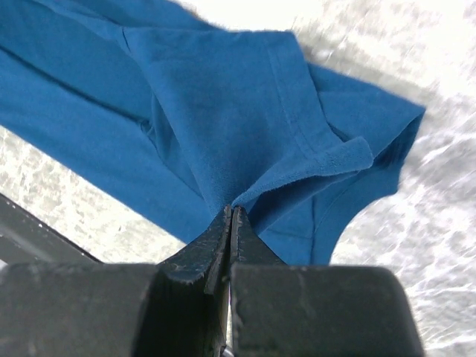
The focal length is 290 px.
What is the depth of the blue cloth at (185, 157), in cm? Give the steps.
True size ≈ 21.9 cm
Opposite edges: (168, 230), (218, 28)
Size in pixels = √((218 - 168)² + (230 - 28)²) = 208 px
Distance from the camera = focal length · true size / size in pixels = 290 · 21.9 / 208 = 30.5 cm
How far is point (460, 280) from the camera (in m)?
0.262
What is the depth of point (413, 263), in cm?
27.1
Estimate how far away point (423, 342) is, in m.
0.292
